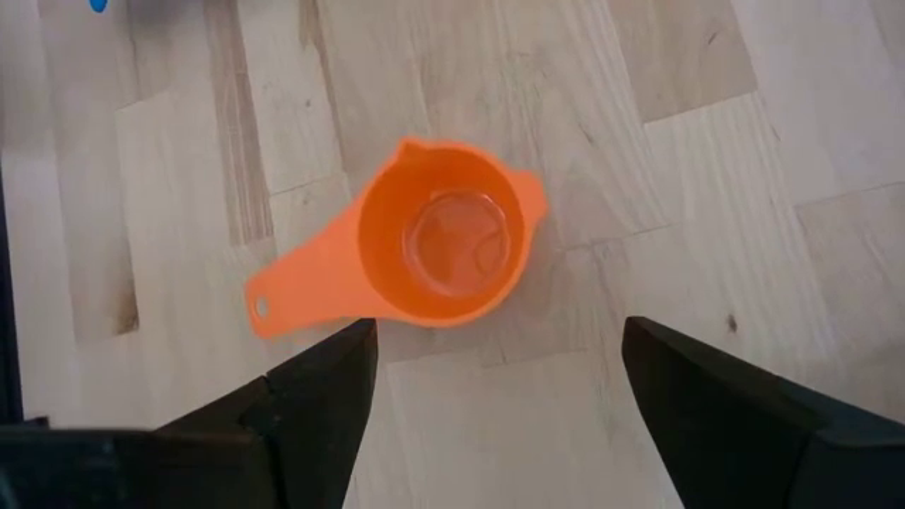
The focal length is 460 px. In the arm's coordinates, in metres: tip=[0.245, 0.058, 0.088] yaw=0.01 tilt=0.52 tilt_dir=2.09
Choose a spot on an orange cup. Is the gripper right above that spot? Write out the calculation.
Orange cup: pixel (440, 255)
Going straight down, the gripper lands at: (539, 317)
Error right in the image ≈ -0.045 m
Error up in the image ≈ 0.028 m
Image right, in the arm's axes = (cos(yaw), sin(yaw)) = (cos(0.01), sin(0.01)) = (1.000, 0.010)
Image up, in the arm's axes = (-sin(yaw), cos(yaw)) = (-0.010, 1.000)
Move = error right · image right + error up · image up = -0.045 · (1.000, 0.010) + 0.028 · (-0.010, 1.000) = (-0.045, 0.028) m
Goal = tip + move = (0.245, 0.058) + (-0.045, 0.028) = (0.200, 0.086) m
Length of the move = √((-0.045)² + 0.028²) = 0.053 m
Lined up (within 0.02 m)? 0.053 ≥ 0.02, so no
